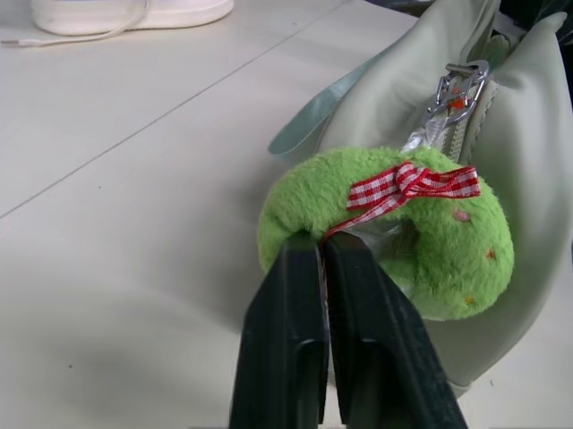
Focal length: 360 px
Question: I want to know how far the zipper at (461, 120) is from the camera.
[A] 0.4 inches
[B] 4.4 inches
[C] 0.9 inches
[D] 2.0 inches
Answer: [B] 4.4 inches

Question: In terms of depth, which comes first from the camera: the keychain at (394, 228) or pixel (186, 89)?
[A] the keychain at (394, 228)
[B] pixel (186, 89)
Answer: [A] the keychain at (394, 228)

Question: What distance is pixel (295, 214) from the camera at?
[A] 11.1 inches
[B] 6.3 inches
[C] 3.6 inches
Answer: [C] 3.6 inches

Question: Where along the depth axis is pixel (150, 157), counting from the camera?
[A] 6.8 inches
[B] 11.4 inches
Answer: [B] 11.4 inches

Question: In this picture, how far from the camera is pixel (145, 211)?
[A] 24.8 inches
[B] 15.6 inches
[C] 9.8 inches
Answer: [C] 9.8 inches

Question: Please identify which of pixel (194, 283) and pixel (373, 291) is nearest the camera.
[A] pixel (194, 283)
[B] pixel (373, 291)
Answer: [B] pixel (373, 291)

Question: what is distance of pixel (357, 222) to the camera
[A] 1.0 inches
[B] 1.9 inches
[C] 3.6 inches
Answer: [C] 3.6 inches

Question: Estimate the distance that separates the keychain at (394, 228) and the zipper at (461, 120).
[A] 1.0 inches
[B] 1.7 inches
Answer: [B] 1.7 inches

